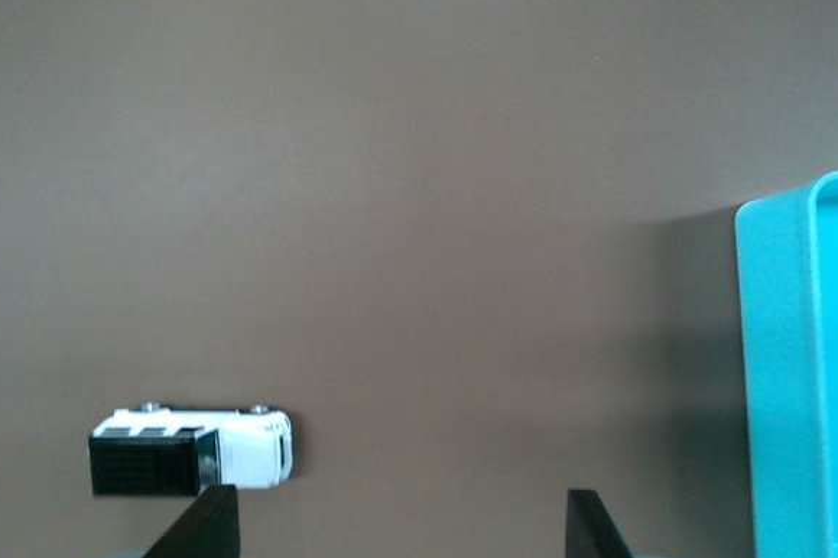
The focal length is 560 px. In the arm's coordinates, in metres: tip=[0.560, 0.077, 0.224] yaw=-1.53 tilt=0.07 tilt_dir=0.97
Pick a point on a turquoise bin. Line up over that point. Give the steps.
Turquoise bin: at (821, 550)
Spot straight below the gripper: (444, 357)
Gap right in the picture ≈ 0.209 m
Gap up in the picture ≈ -0.093 m
Picture right, in the arm's axes = (cos(yaw), sin(yaw)) = (cos(-1.53), sin(-1.53)) = (0.041, -0.999)
Picture up, in the arm's axes = (-sin(yaw), cos(yaw)) = (0.999, 0.041)
Move = gap right * picture right + gap up * picture up = 0.209 * (0.041, -0.999) + (-0.093) * (0.999, 0.041) = (-0.084, -0.213) m
New position = tip + move = (0.560, 0.077) + (-0.084, -0.213) = (0.476, -0.136) m
Length of the move = sqrt((-0.084)^2 + (-0.213)^2) = 0.229 m
Lined up to begin with (within 0.02 m)? 0.229 >= 0.02, so no
